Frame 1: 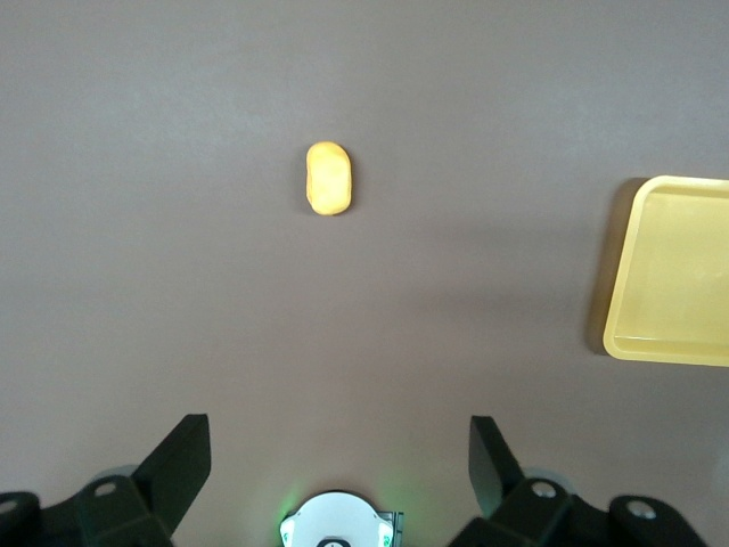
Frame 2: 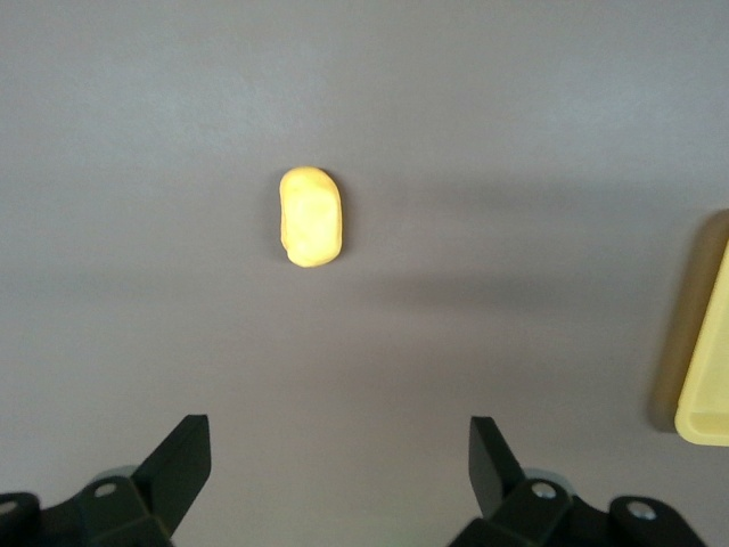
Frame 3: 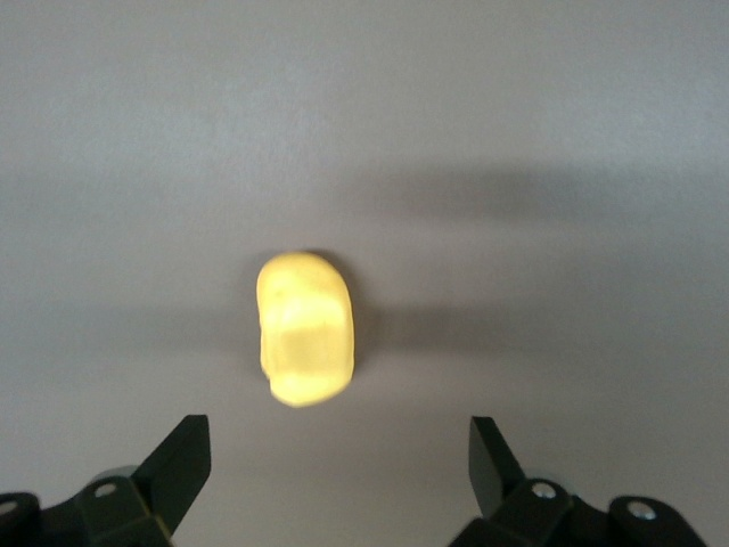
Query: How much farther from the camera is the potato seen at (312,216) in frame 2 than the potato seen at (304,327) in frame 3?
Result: 140 millimeters.
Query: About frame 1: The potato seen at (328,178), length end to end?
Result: Approximately 93 millimeters.
